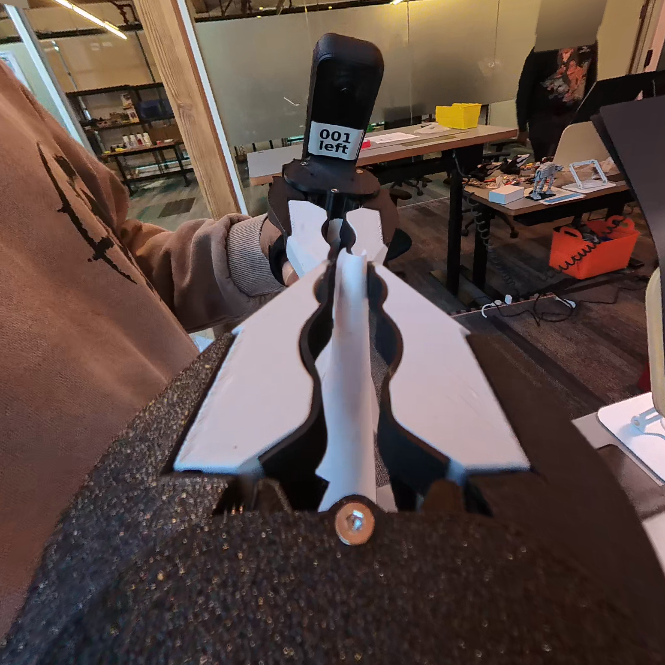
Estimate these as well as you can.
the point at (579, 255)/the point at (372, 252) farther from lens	The point at (579, 255)
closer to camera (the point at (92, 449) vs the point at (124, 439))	The point at (124, 439)
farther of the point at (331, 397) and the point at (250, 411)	The point at (331, 397)
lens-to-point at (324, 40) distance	19.1 cm
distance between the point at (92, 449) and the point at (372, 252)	18.0 cm
